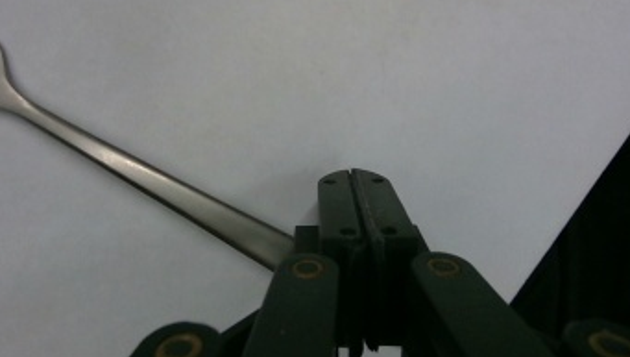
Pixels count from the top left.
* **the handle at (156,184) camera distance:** 10.3 centimeters
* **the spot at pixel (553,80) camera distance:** 12.9 centimeters
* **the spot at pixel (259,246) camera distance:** 10.5 centimeters
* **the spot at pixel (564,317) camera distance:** 18.4 centimeters
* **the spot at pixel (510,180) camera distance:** 12.4 centimeters
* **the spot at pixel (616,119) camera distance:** 13.3 centimeters
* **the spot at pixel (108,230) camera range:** 10.1 centimeters
